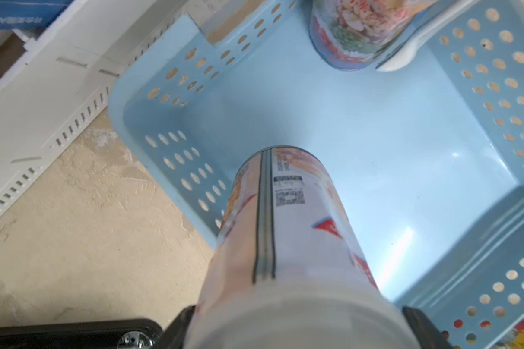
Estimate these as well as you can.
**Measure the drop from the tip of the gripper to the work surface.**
15.0 centimetres

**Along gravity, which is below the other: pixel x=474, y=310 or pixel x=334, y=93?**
pixel x=334, y=93

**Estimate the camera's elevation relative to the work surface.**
23.8 centimetres

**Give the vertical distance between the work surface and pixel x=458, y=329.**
3.3 centimetres

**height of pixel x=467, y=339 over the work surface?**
4.2 centimetres

